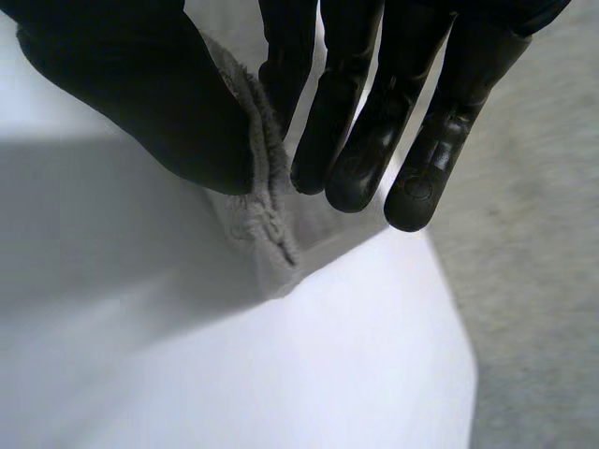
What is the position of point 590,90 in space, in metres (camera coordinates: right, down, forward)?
(0.384, -0.171, 0.477)

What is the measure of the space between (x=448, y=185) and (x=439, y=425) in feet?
1.138

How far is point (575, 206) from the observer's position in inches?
20.05

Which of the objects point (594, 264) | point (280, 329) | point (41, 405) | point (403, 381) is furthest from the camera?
point (594, 264)

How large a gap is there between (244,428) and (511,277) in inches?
20.68

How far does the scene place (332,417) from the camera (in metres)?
0.246

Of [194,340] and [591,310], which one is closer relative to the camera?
[194,340]

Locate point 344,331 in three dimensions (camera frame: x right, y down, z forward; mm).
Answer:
(38, 87, 290)

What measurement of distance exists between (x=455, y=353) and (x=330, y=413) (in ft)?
1.161

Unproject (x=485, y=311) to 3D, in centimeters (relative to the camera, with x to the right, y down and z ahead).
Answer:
(30.7, 14.6, 59.6)

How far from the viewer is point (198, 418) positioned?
0.544ft

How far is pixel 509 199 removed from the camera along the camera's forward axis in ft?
1.797

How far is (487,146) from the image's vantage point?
54.7 cm

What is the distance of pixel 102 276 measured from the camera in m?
0.153

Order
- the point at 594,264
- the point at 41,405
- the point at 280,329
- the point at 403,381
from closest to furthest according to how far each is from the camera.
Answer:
1. the point at 41,405
2. the point at 280,329
3. the point at 403,381
4. the point at 594,264

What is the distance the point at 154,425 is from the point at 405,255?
389 mm

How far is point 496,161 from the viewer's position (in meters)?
0.546

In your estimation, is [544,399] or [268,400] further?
[544,399]

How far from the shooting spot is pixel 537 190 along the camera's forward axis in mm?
527

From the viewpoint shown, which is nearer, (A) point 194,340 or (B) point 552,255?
(A) point 194,340

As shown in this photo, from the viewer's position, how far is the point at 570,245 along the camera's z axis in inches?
20.54

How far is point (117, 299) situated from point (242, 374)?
78 mm

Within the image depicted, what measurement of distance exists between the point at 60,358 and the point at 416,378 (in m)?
0.345
